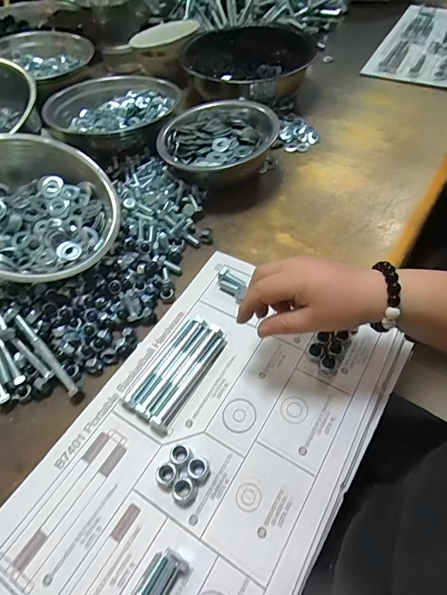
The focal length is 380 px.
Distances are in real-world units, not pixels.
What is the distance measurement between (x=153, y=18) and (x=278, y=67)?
0.419 metres

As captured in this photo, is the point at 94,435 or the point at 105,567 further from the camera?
the point at 94,435

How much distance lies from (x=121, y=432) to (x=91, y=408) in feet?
0.134

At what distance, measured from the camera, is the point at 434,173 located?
0.569 metres

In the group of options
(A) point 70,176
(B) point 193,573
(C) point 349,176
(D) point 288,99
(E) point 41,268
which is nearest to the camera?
(B) point 193,573

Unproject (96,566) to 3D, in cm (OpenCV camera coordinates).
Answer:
(-9.7, 20.5, 28.9)

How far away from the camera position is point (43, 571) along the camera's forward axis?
28.9 centimetres

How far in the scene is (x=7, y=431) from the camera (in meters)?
0.383

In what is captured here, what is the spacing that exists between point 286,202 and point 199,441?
0.361m

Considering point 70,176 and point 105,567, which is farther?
point 70,176

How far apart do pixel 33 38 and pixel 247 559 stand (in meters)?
0.930

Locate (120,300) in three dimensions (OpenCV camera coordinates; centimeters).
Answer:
(-12.0, 0.3, 44.1)

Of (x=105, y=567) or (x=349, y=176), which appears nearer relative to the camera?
(x=105, y=567)

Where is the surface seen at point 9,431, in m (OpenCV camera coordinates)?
(-0.216, 0.135, 0.383)

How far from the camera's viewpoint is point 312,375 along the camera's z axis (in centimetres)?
36.5

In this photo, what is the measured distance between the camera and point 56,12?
3.033 feet

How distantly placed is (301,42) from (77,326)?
681mm

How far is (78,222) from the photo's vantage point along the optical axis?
0.458 m

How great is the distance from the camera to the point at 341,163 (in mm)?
597

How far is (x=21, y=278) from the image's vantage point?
386 mm

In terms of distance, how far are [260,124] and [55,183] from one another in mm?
313

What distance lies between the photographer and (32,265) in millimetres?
422

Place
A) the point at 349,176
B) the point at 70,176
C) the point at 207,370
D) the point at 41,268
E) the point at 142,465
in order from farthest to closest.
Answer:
the point at 349,176 > the point at 70,176 > the point at 41,268 > the point at 207,370 > the point at 142,465
